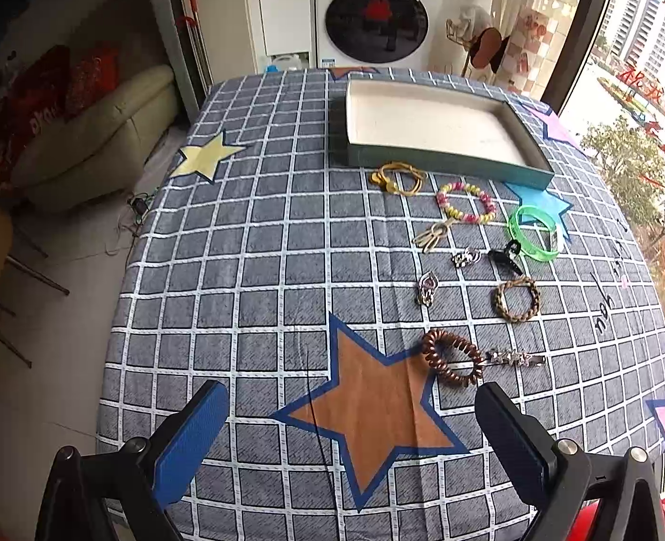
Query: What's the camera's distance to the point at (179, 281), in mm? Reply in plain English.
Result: The z-distance from the camera to the point at (179, 281) is 276 mm.
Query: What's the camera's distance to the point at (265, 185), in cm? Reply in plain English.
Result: The estimated depth of the point at (265, 185) from the camera is 33.6 cm.
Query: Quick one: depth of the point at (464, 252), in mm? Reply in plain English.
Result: Seen from the camera, the point at (464, 252) lies at a depth of 277 mm.
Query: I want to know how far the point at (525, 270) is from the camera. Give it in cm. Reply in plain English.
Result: The z-distance from the camera to the point at (525, 270) is 27.1 cm.
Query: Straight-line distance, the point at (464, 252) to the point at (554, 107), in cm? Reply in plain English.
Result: Between the point at (464, 252) and the point at (554, 107), the distance is 133.7 cm.
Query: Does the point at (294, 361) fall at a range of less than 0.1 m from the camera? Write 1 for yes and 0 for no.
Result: 0
